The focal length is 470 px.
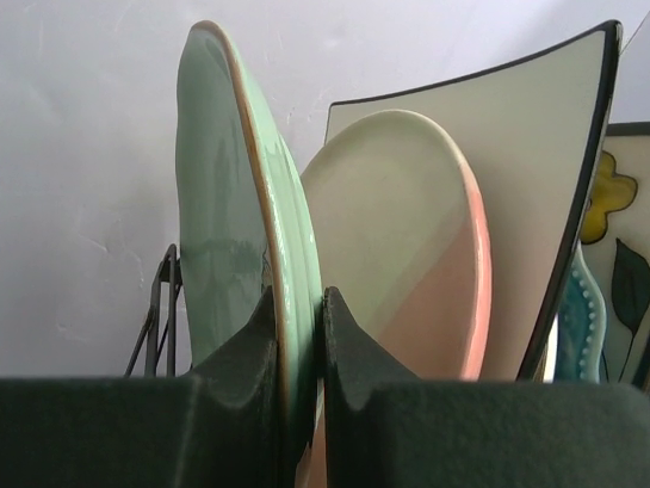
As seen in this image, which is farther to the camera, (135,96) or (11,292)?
(11,292)

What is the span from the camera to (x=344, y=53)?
376 mm

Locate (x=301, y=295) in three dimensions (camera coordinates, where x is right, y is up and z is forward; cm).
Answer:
(-0.6, -1.2, 11.3)

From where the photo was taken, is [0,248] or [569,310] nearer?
[569,310]

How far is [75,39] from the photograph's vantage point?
0.899 feet

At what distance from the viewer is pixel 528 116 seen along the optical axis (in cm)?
17.3

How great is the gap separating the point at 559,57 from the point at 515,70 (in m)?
0.02

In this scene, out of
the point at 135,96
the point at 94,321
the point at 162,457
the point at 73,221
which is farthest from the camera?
the point at 94,321

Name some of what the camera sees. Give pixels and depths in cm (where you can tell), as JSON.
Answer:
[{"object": "cream-and-pink plate", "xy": [404, 244], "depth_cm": 19.0}, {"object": "mint green plate", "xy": [220, 185]}, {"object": "teal plate", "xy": [577, 327], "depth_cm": 18.2}, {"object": "cream square plate", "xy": [525, 149], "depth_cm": 17.2}]

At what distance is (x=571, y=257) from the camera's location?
148 mm

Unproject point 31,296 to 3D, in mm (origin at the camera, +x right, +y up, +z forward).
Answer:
(-224, -40, 349)

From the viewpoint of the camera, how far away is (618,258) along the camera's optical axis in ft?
0.68

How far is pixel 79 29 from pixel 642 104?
2.057ft

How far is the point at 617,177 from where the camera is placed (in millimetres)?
217

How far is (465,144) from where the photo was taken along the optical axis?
20.3cm

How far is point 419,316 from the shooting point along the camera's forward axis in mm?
169

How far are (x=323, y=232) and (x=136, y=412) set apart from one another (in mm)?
229

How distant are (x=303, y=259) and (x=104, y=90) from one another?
248 millimetres
